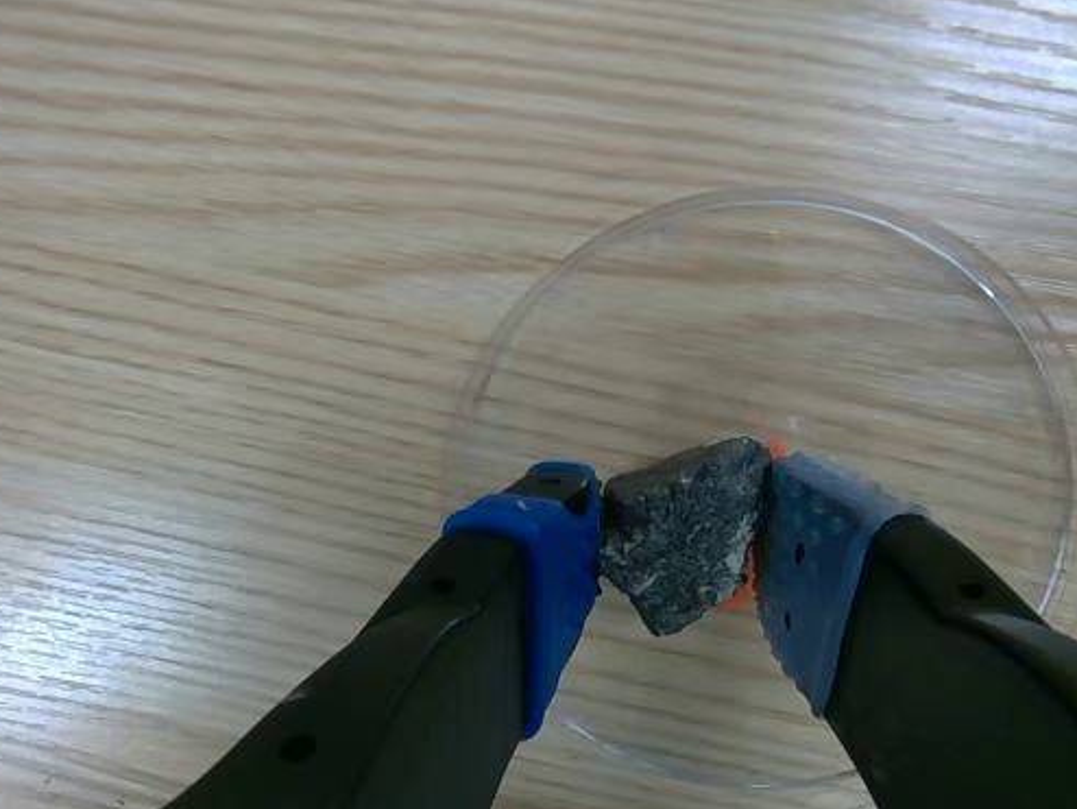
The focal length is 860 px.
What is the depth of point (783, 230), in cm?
12.1
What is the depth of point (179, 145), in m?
0.127
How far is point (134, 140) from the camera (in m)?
0.127
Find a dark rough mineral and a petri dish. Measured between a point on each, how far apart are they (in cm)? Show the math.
Dark rough mineral: at (679, 517), depth ≈ 13.1 cm
Petri dish: at (829, 325), depth ≈ 12.4 cm
Gap across the image ≈ 3.5 cm
Depth gap = 13.1 - 12.4 = 0.7 cm
Total distance = √(gap across the image² + depth gap²) = √(3.5² + 0.7²) = 3.6 cm
